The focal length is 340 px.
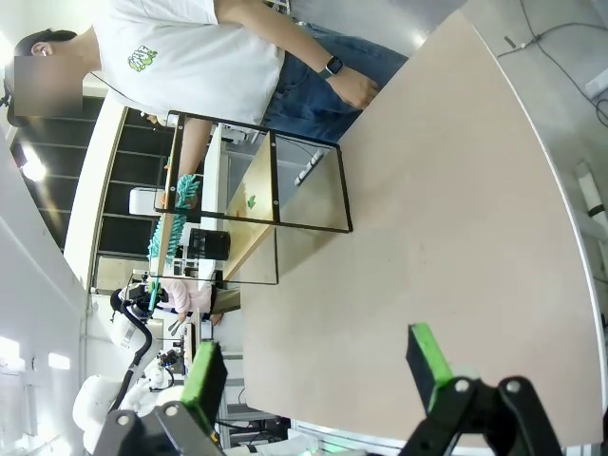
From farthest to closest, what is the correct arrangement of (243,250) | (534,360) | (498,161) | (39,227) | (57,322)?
(57,322)
(39,227)
(243,250)
(498,161)
(534,360)

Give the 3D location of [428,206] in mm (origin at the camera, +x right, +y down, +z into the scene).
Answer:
(178, -40, 466)

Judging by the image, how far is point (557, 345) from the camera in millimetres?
265

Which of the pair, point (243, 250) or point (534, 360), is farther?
point (243, 250)

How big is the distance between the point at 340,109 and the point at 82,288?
19.036 ft

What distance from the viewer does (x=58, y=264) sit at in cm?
381.8

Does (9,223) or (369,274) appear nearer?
(369,274)

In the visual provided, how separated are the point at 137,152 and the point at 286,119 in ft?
20.57

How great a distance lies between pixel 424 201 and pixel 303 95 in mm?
486

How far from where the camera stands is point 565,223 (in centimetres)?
27.3

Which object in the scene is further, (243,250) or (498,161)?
(243,250)

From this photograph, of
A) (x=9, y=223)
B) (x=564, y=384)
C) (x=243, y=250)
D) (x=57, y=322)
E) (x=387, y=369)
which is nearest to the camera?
(x=564, y=384)

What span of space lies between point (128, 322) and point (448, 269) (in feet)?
3.21

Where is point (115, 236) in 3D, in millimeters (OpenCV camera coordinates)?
(-3472, 23, 5612)

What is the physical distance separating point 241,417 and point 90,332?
14.576 ft

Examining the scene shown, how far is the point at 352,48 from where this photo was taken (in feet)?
2.53

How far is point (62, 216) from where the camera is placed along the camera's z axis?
513.6cm

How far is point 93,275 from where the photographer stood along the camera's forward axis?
17.492 ft

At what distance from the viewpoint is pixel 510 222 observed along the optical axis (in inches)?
13.33

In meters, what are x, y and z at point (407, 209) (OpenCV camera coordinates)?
(0.157, -0.039, 0.506)

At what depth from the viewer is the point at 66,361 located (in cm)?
384.7

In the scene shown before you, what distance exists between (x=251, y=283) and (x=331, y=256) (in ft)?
1.86

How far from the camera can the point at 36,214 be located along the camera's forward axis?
304.2 centimetres
